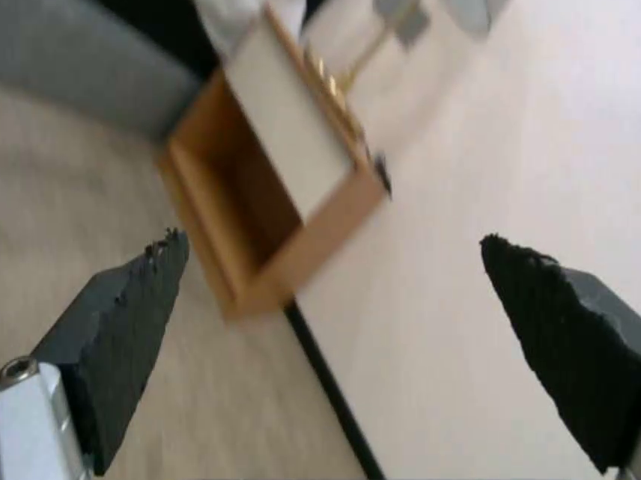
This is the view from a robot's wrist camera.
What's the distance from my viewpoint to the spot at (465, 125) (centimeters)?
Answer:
Close to 103.3 cm.
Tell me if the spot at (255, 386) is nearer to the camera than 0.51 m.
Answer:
no
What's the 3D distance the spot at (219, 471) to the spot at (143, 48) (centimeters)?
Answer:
68.7 cm
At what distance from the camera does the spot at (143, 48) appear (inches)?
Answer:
31.5 in.
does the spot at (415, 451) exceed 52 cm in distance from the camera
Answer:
yes
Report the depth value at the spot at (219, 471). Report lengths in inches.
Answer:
The camera is 24.9 in from the spot at (219, 471).
